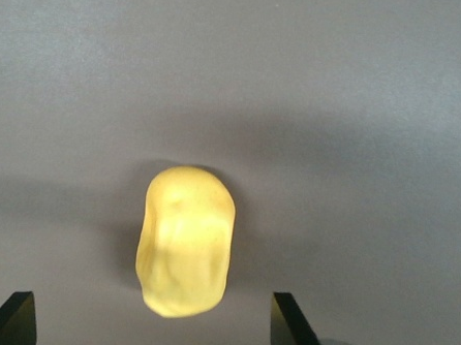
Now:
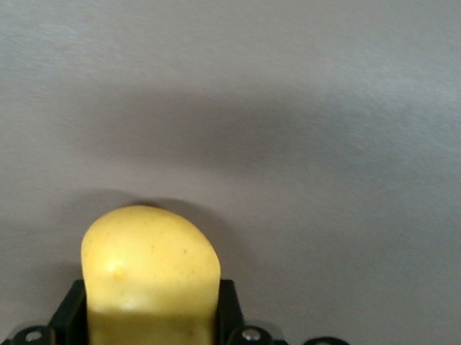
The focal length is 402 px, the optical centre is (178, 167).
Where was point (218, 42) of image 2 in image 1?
[249, 72]
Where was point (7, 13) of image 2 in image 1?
[118, 55]
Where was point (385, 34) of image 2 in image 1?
[355, 66]
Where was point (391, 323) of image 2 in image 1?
[364, 257]
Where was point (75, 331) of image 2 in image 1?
on the gripper
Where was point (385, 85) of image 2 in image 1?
[356, 98]
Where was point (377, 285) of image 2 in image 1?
[355, 231]
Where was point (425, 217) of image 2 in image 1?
[385, 185]
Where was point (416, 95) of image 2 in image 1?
[377, 105]
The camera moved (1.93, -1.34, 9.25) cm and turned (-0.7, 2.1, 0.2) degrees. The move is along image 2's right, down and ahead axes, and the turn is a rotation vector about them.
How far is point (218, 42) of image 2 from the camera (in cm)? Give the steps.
Same point in image 1: (249, 72)
Lens distortion: small
Without the rotation = (249, 72) rotated by (0.7, -2.1, -0.2) degrees = (234, 67)
Disparity in y = 67 − 42 = 25 px
Pixels from centre = 67 − 167 = -100 px
Depth = (focal length × move down − pixels from centre × move ahead) / disparity = (402 × (-1.34) − (-100) × 9.25) / 25 = (-538.68 − (-925)) / 25 = 386.32 / 25 = 15.5 cm
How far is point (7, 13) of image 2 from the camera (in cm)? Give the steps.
Same point in image 1: (118, 55)
Lens distortion: small
Without the rotation = (118, 55) rotated by (0.7, -2.1, -0.2) degrees = (102, 49)
Disparity in x = 102 − 7 = 95 px
Pixels from centre = 102 − 178 = -76 px
Depth = (focal length × move right − pixels from centre × move ahead) / disparity = (402 × 1.93 − (-76) × 9.25) / 95 = (775.86 − (-703)) / 95 = 1478.86 / 95 = 15.6 cm
